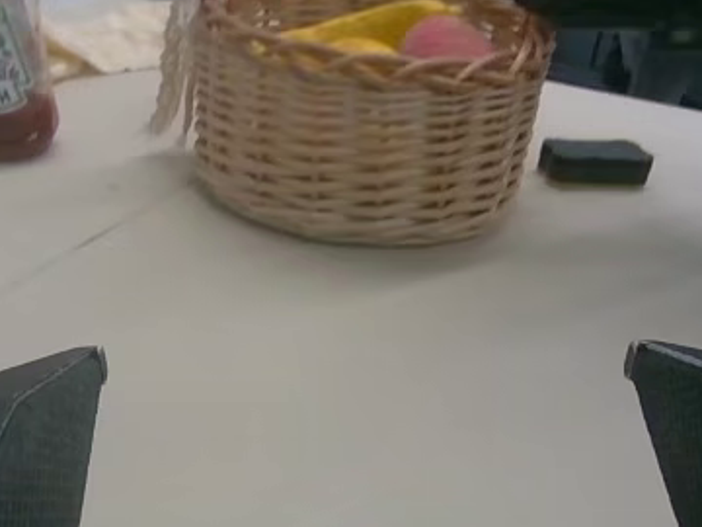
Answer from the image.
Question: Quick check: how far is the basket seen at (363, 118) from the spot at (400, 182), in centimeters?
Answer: approx. 3.8 cm

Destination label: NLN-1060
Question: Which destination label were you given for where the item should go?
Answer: It's NLN-1060.

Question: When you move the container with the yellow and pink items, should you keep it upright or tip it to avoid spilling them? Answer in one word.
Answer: Upright

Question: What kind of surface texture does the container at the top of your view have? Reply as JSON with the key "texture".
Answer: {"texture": "woven"}

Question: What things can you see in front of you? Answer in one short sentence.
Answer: I see a wicker basket holding yellow and pink items, part of a bottle with red contents, and a dark block on a white table.

